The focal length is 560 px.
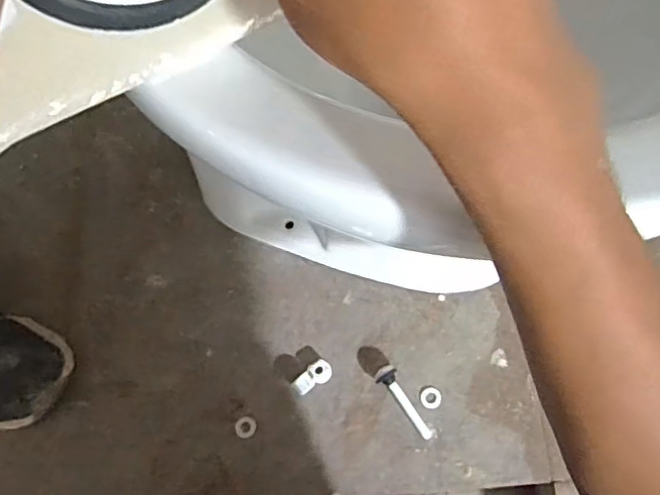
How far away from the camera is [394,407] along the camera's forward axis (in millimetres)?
564

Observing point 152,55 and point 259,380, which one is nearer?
point 152,55

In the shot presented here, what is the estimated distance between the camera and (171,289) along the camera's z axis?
0.642m

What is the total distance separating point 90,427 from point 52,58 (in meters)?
0.459

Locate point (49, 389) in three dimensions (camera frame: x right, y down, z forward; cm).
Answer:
(-27.3, 14.3, 58.0)

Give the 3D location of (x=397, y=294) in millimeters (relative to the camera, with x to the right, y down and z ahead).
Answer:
(76, 53, 607)

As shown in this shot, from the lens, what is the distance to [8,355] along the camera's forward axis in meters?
0.599

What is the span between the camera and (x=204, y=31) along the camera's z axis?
0.881 ft

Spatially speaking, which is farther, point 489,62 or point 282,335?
point 282,335

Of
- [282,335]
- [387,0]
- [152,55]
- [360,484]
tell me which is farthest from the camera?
[282,335]

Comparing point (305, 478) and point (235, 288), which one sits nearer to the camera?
point (305, 478)

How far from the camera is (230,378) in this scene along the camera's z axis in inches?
23.54

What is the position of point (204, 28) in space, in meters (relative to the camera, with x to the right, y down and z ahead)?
(-0.055, -0.098, 0.268)

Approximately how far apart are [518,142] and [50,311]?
618 millimetres

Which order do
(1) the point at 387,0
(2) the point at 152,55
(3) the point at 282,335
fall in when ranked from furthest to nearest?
(3) the point at 282,335 → (2) the point at 152,55 → (1) the point at 387,0

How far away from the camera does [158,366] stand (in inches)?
24.05

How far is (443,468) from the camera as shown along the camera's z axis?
0.542 m

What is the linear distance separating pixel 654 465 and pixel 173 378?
19.59 inches

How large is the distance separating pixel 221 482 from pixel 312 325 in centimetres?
18.3

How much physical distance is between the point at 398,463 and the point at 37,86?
450 millimetres

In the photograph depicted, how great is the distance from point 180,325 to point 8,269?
206 mm

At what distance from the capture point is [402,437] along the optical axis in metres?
0.554

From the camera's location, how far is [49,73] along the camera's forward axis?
24.6cm
